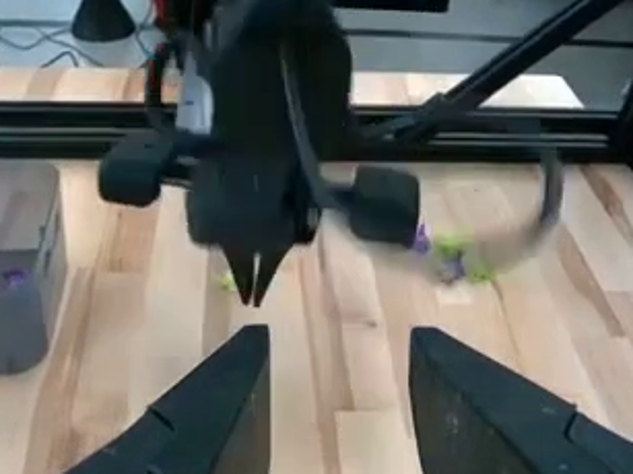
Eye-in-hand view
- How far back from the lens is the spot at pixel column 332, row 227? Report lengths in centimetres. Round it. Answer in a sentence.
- From where the picture was taken, the spot at pixel column 332, row 227 is about 56 cm away.
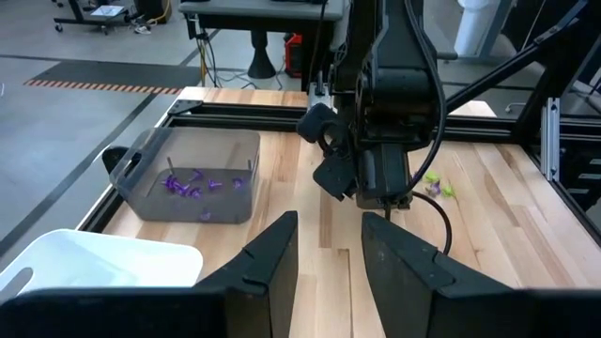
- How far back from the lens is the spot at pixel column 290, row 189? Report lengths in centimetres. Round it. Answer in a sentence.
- From where the picture was taken, the spot at pixel column 290, row 189 is about 51 cm away.
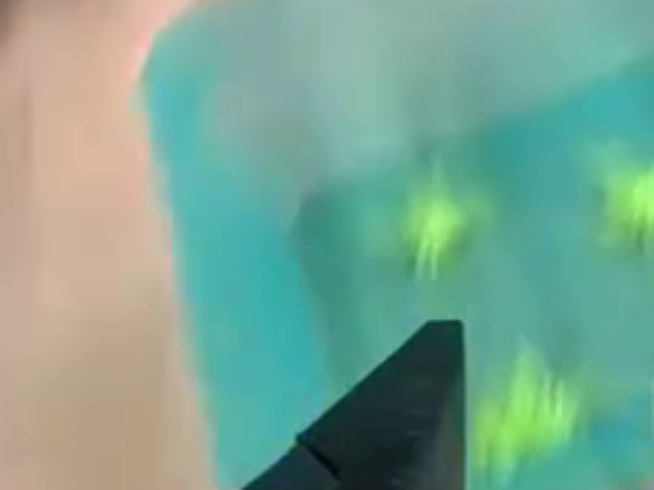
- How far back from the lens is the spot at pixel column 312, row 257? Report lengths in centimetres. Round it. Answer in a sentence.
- From where the picture was taken, the spot at pixel column 312, row 257 is about 25 cm away.
